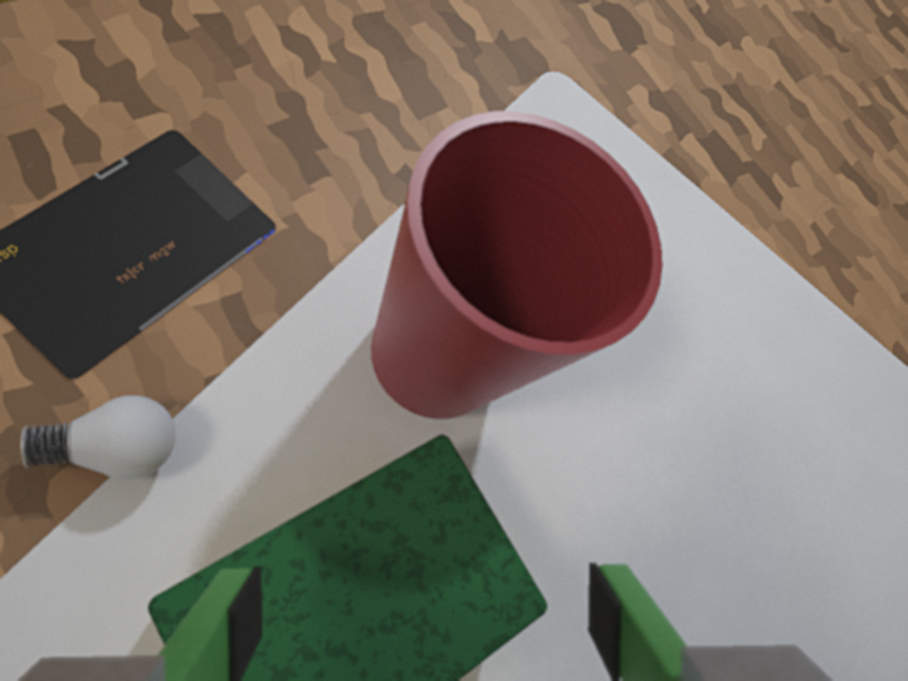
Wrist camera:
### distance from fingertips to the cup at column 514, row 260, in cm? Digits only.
12.1

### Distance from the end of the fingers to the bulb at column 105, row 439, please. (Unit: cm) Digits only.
10.3

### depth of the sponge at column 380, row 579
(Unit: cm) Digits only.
18.1

